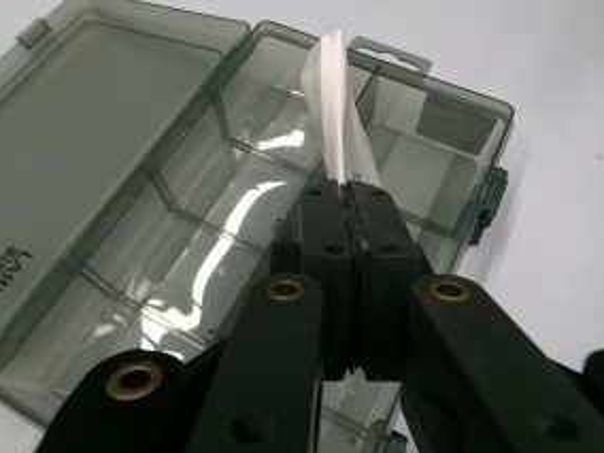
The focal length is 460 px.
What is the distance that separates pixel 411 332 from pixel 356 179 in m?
0.059

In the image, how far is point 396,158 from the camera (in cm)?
23.8

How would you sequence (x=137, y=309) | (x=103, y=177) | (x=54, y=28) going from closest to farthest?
(x=137, y=309) < (x=103, y=177) < (x=54, y=28)

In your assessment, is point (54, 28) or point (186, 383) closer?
point (186, 383)

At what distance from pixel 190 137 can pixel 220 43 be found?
67mm

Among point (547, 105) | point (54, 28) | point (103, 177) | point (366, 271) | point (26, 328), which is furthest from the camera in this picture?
point (54, 28)

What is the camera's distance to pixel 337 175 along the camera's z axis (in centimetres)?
12.0

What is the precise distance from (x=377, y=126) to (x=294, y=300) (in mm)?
191

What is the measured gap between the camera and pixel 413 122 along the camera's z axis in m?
0.236

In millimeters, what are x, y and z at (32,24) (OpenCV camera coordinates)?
(-161, -121, 277)

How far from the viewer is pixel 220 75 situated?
218 millimetres

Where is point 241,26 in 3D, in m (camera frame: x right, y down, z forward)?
(-0.032, -0.106, 0.245)

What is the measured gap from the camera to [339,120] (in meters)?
0.117

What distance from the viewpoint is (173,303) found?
0.674 ft

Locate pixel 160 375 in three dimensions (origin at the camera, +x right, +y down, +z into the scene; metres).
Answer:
(-0.018, 0.019, 0.061)

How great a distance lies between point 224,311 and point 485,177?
124 mm

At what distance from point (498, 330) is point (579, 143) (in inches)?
8.70

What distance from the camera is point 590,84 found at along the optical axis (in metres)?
0.260

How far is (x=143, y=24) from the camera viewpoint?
0.893ft

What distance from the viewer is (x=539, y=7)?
0.291m

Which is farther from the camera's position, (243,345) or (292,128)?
(292,128)

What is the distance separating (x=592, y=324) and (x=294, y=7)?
0.246m

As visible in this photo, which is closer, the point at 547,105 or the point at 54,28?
the point at 547,105
